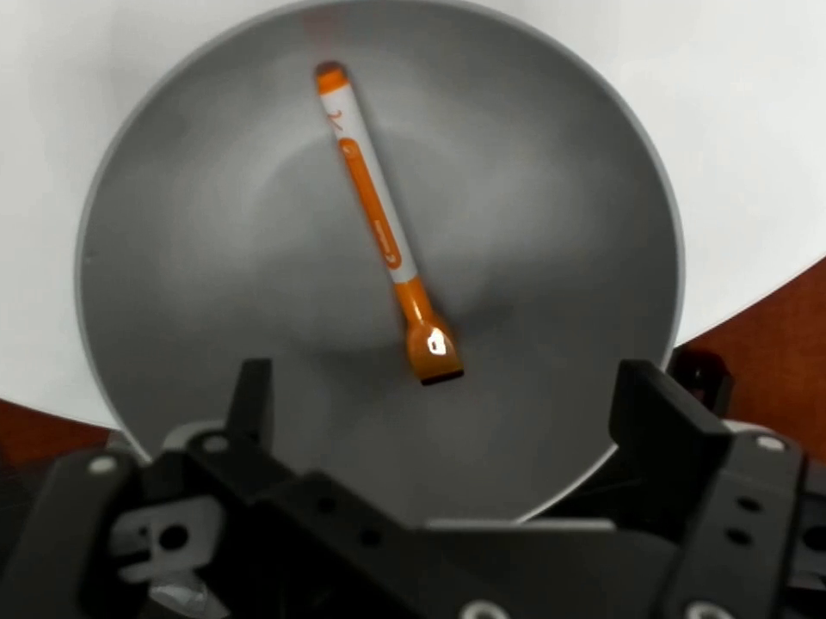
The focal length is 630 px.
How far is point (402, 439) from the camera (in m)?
0.219
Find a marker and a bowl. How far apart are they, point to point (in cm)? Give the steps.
Marker: pixel (373, 198), depth: about 20.6 cm
Bowl: pixel (180, 216), depth: about 20.1 cm
Offset in the image plane: about 6.2 cm
Depth offset = 20.6 - 20.1 = 0.5 cm
Total distance = sqrt(offset in the image plane^2 + depth offset^2) = sqrt(6.2^2 + 0.5^2) = 6.2 cm
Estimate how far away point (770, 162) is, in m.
0.227
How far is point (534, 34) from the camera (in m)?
0.160
